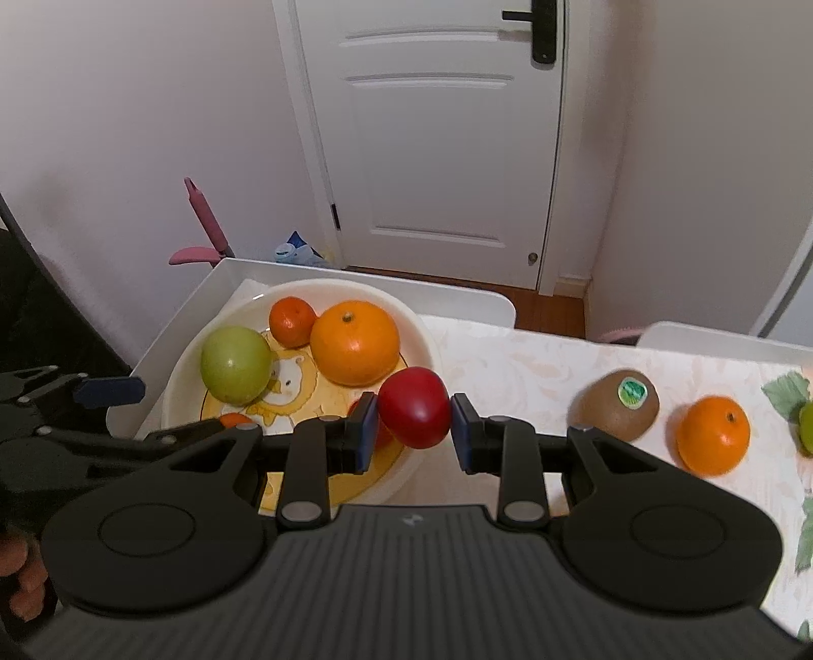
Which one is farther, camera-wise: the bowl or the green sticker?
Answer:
It's the bowl.
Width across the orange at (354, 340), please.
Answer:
About 5.9 cm, judging by the image.
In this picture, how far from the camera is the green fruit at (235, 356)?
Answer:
The green fruit at (235, 356) sits about 22.7 cm away.
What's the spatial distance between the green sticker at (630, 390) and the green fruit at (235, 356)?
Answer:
Estimated: 25.3 cm.
